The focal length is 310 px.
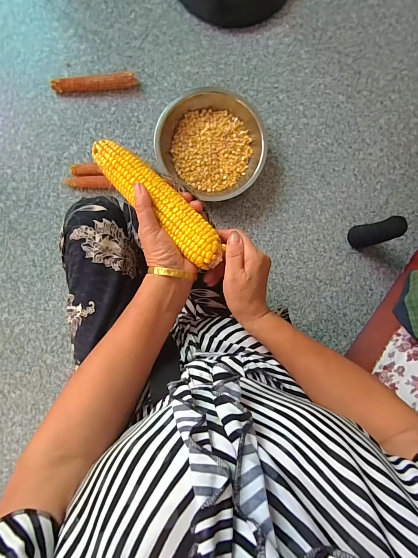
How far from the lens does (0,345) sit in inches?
32.72

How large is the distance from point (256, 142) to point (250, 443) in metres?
0.818

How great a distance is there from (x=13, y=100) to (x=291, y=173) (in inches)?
30.82

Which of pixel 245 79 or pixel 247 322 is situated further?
pixel 245 79

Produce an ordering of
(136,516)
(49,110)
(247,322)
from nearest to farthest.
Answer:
(136,516) < (247,322) < (49,110)

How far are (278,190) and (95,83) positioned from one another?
570 millimetres

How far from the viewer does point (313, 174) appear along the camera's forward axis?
34.68 inches

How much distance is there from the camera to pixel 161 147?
0.791 metres

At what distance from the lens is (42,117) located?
0.837 m

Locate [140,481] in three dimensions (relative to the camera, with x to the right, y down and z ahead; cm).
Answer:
(-4.3, 12.6, 19.3)

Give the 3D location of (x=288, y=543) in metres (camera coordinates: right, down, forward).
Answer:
(0.041, 0.137, 0.160)

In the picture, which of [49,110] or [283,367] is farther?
[49,110]

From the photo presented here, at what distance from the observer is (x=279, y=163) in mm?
876

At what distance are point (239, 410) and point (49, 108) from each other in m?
0.950

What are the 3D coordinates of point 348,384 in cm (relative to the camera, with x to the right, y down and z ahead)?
(15.2, 11.4, 33.6)

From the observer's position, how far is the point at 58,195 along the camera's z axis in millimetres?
840

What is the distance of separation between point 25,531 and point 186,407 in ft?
0.414

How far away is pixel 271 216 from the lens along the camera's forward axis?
0.875 metres

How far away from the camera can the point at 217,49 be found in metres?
0.863

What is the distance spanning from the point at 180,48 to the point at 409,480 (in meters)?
1.033

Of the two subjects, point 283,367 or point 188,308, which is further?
point 188,308

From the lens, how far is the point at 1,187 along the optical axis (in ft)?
2.733

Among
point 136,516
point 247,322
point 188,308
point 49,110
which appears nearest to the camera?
point 136,516
